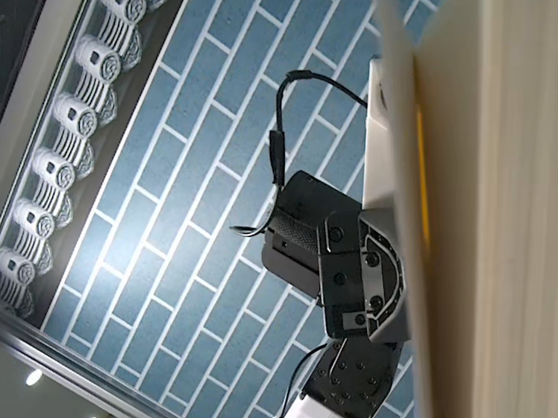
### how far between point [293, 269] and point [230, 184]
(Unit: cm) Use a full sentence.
From point [293, 269] to point [230, 184] it is 42.1 centimeters.

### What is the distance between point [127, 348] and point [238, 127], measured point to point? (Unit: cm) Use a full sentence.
The direct distance between point [127, 348] and point [238, 127] works out to 36.0 centimeters.

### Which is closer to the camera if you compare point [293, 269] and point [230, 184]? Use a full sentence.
Between point [293, 269] and point [230, 184], the lens is nearest to point [293, 269].

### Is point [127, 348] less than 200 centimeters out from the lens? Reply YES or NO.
YES

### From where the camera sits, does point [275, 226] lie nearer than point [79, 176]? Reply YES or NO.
YES

